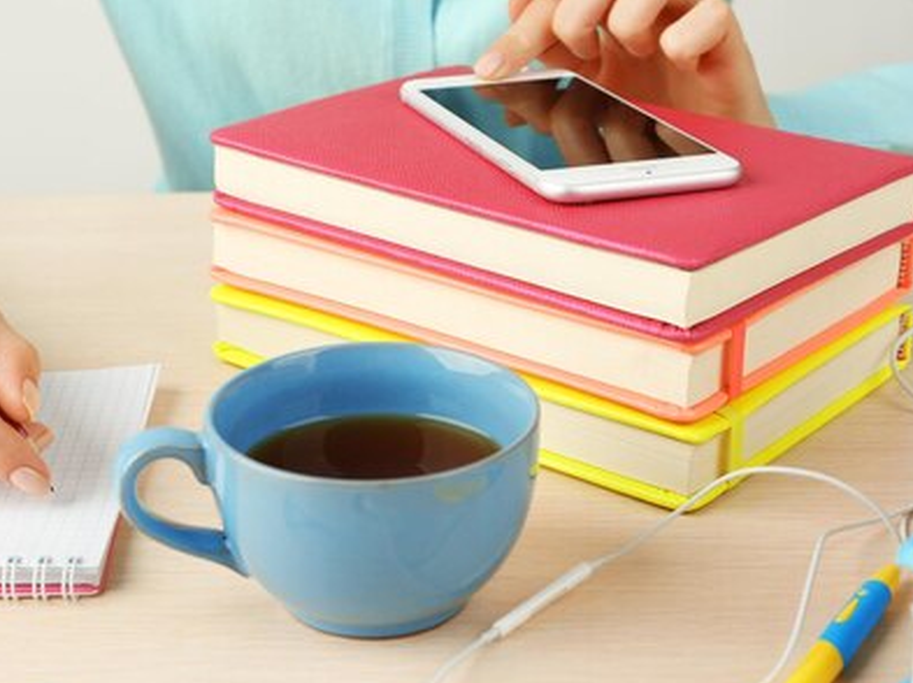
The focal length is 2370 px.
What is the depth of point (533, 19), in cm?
89.4
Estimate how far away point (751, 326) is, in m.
0.719
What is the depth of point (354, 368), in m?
0.692
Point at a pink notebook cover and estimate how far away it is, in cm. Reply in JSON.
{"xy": [623, 228], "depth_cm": 71.0}
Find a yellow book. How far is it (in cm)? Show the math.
Pixel: (616, 426)
Edges: (219, 356), (888, 377)
Size in pixels = sqrt((888 - 219)^2 + (377 - 356)^2) = 669 px
Actual size ≈ 20.9 cm
Depth = focal length * actual size / size in pixels = 2370 * 20.9 / 669 = 74.0 cm
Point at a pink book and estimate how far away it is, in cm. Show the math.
Pixel: (577, 242)
Edges: (221, 180), (904, 235)
Size in pixels = sqrt((904 - 221)^2 + (235 - 180)^2) = 685 px
Actual size ≈ 21.5 cm
Depth = focal length * actual size / size in pixels = 2370 * 21.5 / 685 = 74.4 cm
